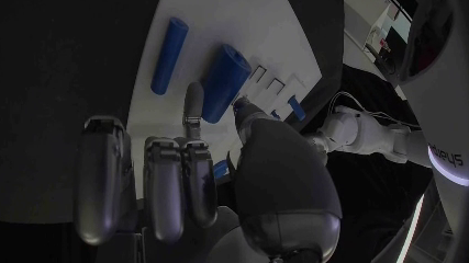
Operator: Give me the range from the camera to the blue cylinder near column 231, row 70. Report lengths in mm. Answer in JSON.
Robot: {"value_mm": 120}
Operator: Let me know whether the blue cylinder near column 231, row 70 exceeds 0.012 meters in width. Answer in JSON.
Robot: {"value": true}
